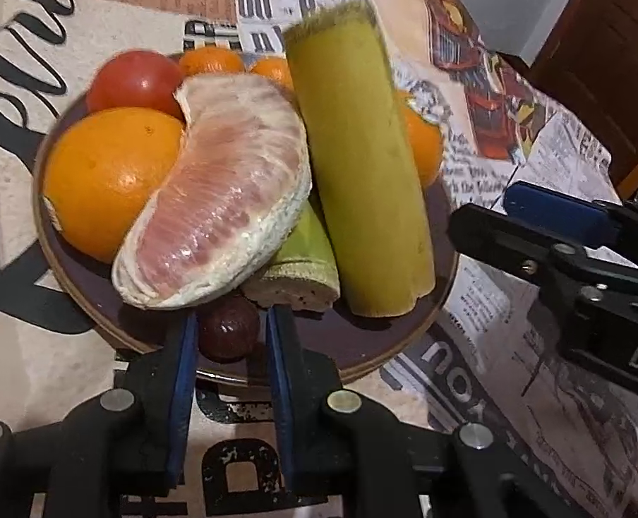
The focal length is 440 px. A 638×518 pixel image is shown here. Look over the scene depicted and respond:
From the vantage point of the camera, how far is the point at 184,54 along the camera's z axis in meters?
0.205

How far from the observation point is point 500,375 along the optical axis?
0.189 metres

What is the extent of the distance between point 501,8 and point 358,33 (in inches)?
79.47

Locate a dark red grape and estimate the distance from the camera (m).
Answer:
(229, 329), 0.128 m

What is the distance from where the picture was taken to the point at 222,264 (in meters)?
0.112

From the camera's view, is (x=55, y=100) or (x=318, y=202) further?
(x=55, y=100)

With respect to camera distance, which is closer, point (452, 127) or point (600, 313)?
point (600, 313)

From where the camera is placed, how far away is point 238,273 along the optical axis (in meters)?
0.114

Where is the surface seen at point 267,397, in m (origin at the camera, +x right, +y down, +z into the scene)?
(-0.016, 0.049, 0.147)

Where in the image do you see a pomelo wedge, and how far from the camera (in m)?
(229,198), 0.119 m

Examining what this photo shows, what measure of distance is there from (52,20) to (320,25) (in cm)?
20.8

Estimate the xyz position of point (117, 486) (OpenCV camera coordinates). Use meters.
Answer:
(-0.034, 0.043, 0.065)

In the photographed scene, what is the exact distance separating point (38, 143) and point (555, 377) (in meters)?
0.284

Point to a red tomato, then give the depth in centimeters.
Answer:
(134, 85), 15.1 centimeters

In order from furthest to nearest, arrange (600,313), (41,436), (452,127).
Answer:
(452,127)
(600,313)
(41,436)

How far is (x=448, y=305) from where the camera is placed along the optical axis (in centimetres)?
19.7

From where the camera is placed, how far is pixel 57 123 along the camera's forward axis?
0.522ft

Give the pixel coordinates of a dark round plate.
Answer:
(377, 339)

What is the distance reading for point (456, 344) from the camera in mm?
187

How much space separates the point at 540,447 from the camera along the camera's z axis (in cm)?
17.6

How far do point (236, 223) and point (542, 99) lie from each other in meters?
0.365
